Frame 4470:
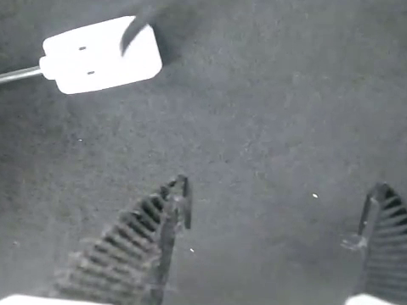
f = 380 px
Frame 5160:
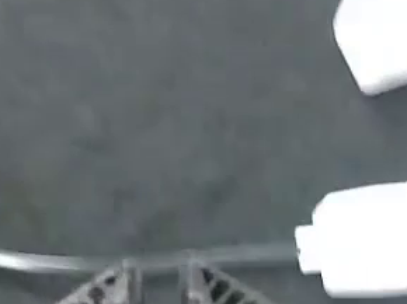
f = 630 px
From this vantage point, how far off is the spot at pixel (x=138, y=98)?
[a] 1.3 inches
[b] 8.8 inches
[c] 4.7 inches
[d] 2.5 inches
b
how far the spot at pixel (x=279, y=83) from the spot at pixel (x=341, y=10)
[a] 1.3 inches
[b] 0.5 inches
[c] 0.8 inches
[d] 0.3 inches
a
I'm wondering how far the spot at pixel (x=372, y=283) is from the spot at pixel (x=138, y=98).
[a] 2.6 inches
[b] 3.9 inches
b
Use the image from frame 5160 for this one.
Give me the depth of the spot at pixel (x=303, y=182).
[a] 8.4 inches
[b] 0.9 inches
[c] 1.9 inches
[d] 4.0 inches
a
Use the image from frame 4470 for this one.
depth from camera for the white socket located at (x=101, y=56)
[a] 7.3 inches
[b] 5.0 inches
a
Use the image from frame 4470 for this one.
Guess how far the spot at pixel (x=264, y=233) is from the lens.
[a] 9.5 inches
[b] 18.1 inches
a
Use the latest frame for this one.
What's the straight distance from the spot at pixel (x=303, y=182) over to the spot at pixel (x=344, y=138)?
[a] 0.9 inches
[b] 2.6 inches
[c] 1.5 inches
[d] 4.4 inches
a
